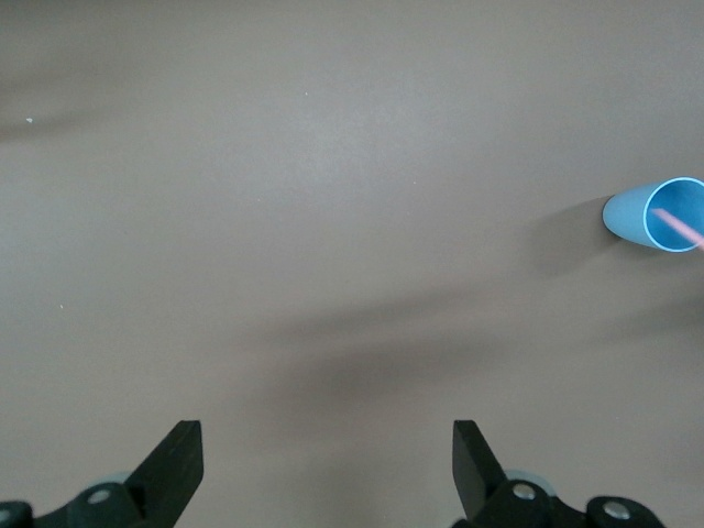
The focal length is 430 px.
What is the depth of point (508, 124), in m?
0.534
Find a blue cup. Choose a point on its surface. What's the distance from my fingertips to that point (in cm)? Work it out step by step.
Where the fingertips would meet: pixel (328, 430), depth ≈ 16.4 cm
Blue cup: pixel (629, 217), depth ≈ 48.3 cm
Forward = object depth - fingertip depth = 48.3 - 16.4 = 31.9 cm
Right of the fingertips ≈ 32.4 cm
Down from the fingertips ≈ -12.1 cm
Distance = sqrt(forward^2 + right^2 + down^2) = sqrt(31.9^2 + 32.4^2 + (-12.1)^2) = 47.1 cm
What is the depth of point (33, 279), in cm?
57.6
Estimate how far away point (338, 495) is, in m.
0.612
